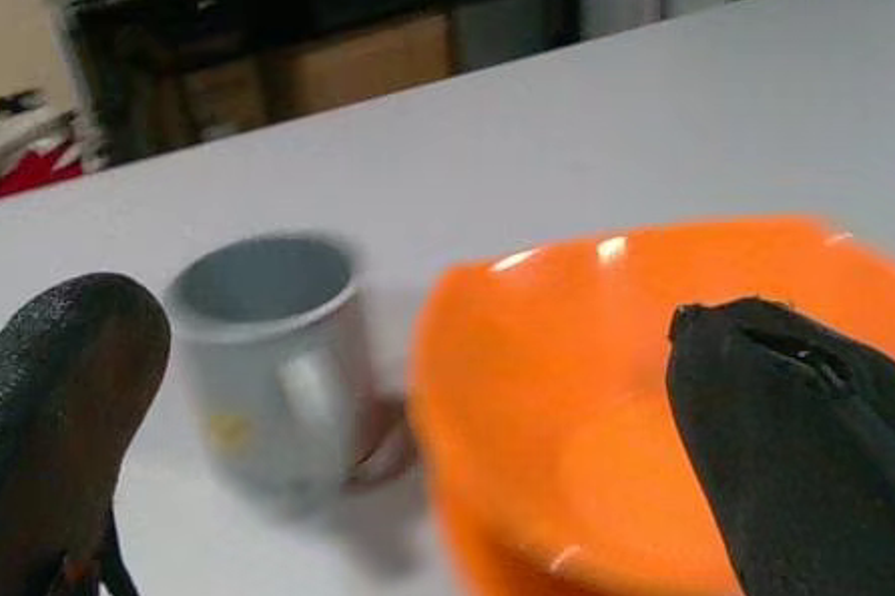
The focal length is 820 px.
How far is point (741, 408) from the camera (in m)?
0.084
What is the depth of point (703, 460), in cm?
9.4
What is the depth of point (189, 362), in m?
0.306
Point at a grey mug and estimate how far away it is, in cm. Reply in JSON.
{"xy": [269, 356], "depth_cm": 28.2}
